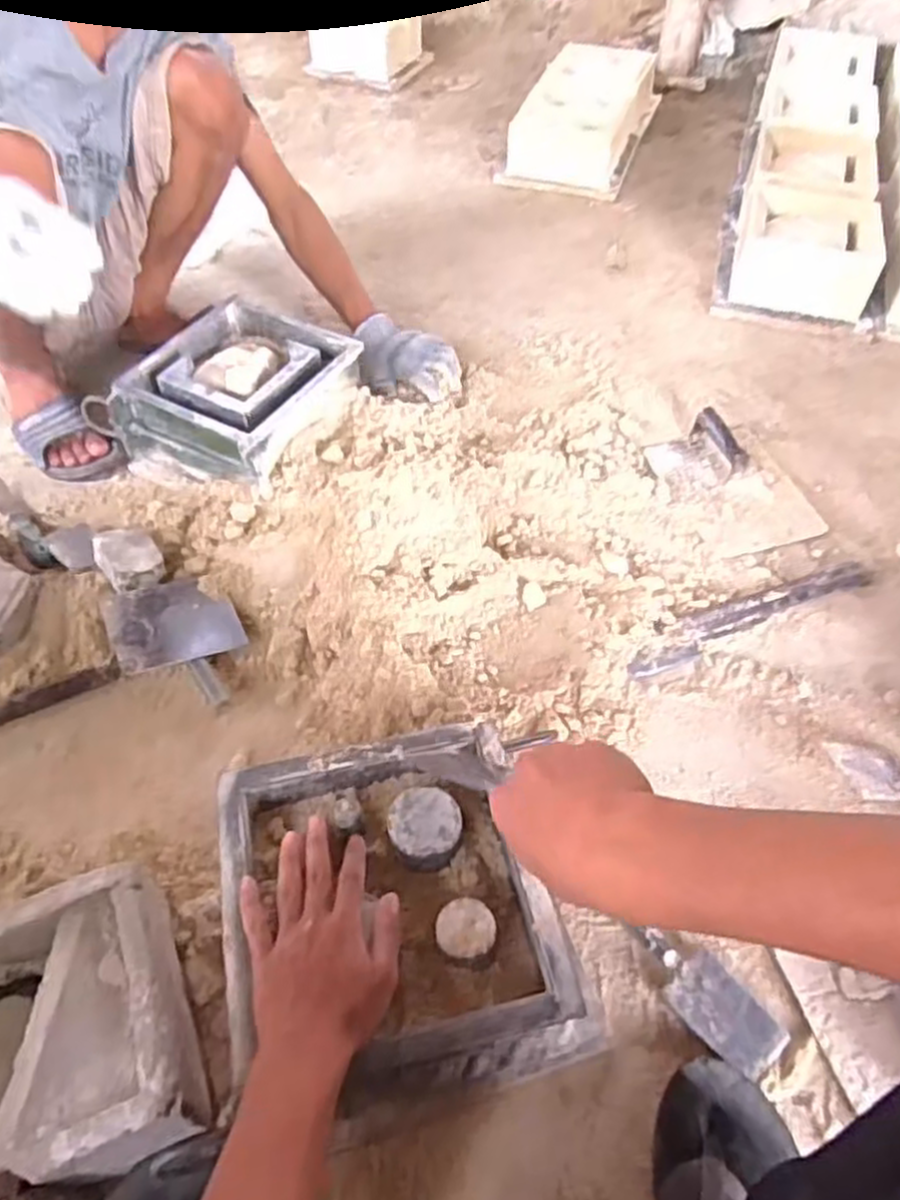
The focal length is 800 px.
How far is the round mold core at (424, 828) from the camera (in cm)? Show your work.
Edges: (426, 786), (426, 870)
Actual size: about 7.0 cm
Size in pixels = 870 - 786 = 84 px
Distance from the camera = focal length * actual size / size in pixels = 800 * 7.0 / 84 = 66.7 cm
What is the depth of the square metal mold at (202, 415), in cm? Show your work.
Edges: (145, 470), (310, 325)
Actual size: about 29.2 cm
Size in pixels = sqrt((310 - 145)^2 + (470 - 325)^2) = 220 px
Distance from the camera = focal length * actual size / size in pixels = 800 * 29.2 / 220 = 106.2 cm
